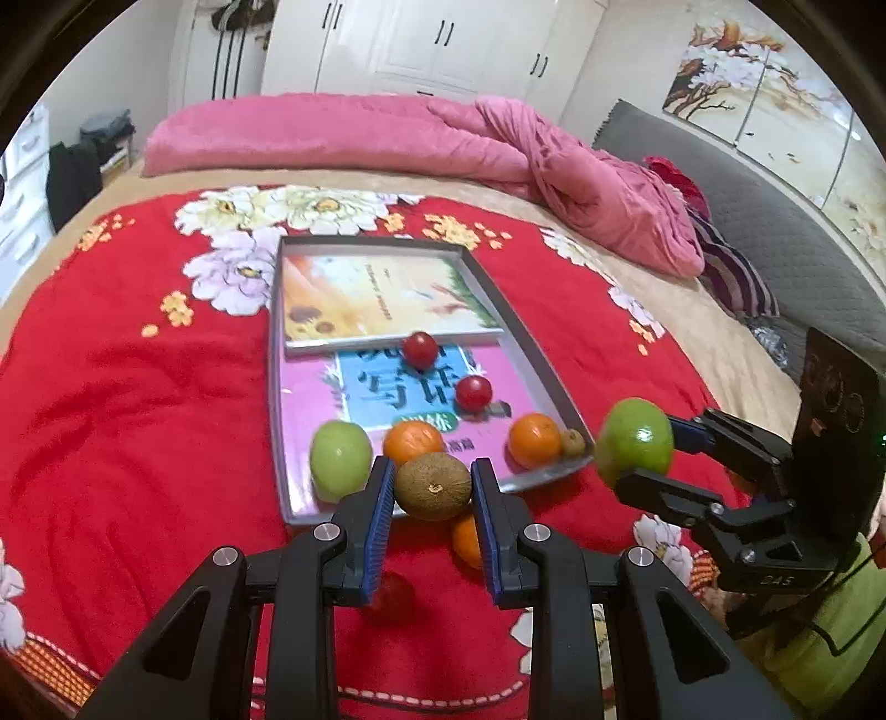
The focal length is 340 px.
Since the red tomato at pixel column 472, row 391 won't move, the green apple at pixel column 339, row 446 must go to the right in the image to meet it.
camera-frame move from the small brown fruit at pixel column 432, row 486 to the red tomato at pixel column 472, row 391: 28 mm right, 25 mm up and 154 mm forward
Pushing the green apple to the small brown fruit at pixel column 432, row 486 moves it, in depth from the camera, closer
